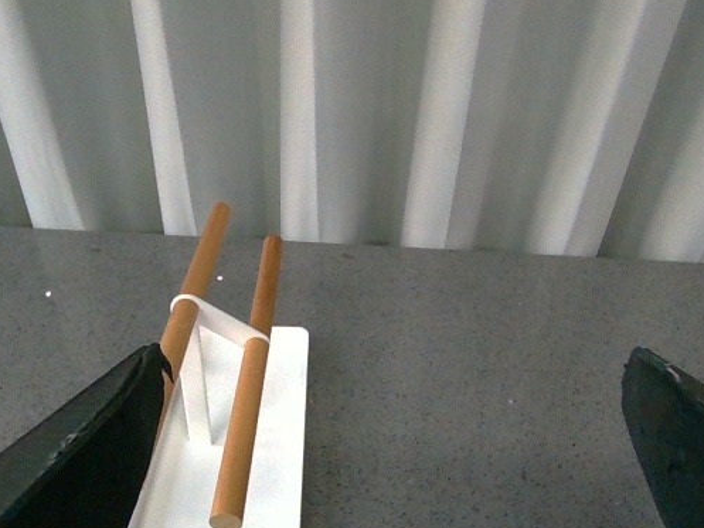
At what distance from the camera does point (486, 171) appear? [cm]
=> 63
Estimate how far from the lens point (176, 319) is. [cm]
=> 31
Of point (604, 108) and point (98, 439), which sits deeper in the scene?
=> point (604, 108)
